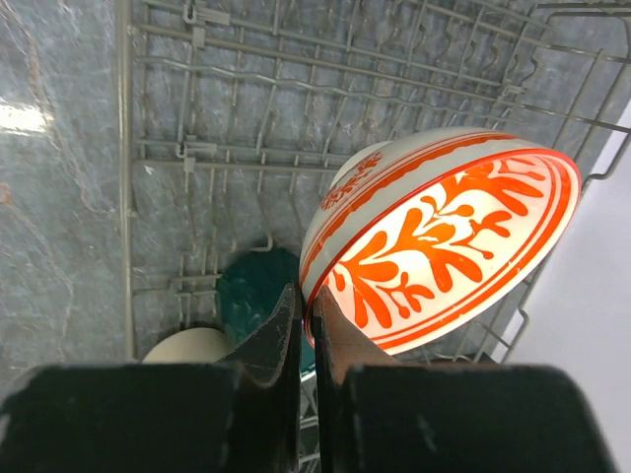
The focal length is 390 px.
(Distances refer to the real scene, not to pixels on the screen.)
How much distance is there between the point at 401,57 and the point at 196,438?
347 millimetres

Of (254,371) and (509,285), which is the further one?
(509,285)

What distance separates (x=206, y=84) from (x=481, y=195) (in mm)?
196

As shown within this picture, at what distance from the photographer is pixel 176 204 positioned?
297 millimetres

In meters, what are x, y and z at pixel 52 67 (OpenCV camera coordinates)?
(-0.154, -0.100, 0.225)

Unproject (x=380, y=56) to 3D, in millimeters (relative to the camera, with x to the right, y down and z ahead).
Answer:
(53, -145, 308)

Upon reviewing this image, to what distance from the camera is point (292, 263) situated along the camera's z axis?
0.339m

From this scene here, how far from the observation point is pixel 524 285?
0.614m

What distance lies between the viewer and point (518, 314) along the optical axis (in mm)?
656

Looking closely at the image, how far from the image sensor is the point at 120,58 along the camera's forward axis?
23.7cm

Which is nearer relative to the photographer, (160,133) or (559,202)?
(559,202)

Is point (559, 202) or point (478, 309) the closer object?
point (559, 202)

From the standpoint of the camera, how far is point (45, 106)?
23.2cm

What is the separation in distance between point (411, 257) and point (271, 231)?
17.4cm

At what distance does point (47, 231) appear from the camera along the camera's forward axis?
26.5 centimetres

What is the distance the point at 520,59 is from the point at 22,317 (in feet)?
1.627

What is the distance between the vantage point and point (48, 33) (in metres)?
0.217
